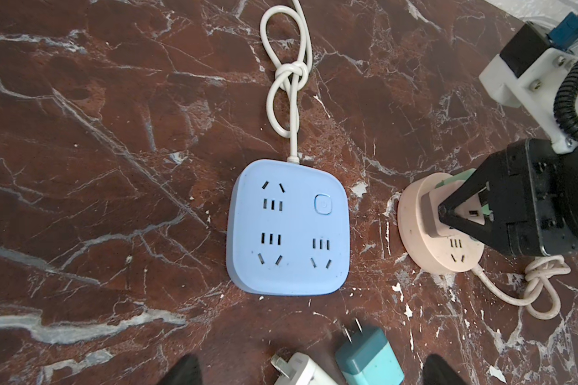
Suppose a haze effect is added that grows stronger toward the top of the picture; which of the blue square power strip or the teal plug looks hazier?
The blue square power strip.
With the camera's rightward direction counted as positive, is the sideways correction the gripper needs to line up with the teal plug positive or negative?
Positive.
